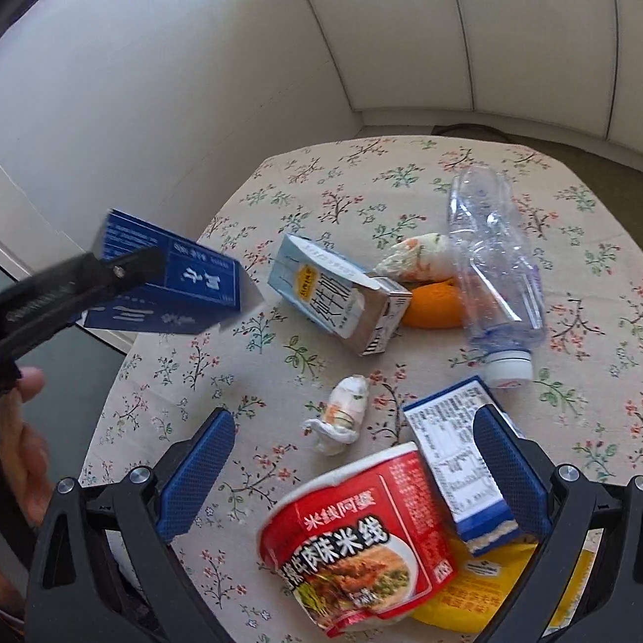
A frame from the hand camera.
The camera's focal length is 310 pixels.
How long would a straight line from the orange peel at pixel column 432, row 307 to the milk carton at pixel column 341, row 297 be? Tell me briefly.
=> Close to 6.6 centimetres.
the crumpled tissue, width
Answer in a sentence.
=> It measures about 2.9 centimetres.
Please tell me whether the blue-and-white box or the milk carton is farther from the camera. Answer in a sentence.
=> My answer is the milk carton.
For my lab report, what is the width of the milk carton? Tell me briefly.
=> About 5.3 centimetres, judging by the image.
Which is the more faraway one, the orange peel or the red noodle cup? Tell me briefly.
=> the orange peel
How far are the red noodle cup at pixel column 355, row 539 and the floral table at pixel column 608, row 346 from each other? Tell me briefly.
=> About 22.3 centimetres, straight-line.
